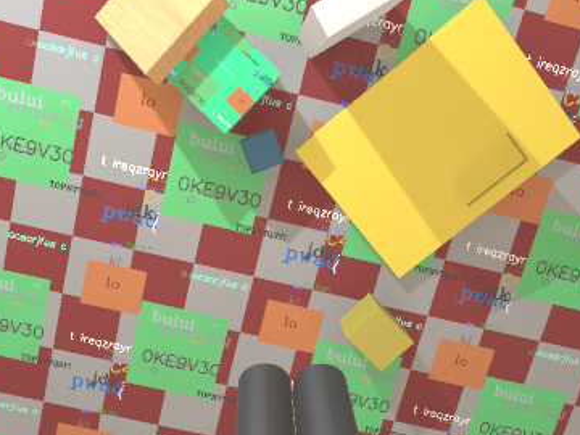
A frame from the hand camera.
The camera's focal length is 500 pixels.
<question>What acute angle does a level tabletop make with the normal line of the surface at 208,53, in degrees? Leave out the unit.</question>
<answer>90</answer>
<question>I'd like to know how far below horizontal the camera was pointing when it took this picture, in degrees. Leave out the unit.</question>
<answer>78</answer>
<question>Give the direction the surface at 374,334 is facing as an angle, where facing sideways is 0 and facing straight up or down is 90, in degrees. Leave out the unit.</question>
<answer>90</answer>
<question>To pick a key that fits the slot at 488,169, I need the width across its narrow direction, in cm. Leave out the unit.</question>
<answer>3.2</answer>
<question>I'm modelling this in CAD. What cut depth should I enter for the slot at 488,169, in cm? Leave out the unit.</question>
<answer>0.6</answer>
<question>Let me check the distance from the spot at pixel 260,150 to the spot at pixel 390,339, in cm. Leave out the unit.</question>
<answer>20.3</answer>
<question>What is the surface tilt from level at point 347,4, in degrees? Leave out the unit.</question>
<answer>0</answer>
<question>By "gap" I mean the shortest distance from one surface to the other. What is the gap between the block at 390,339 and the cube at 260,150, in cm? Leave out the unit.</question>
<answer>15.1</answer>
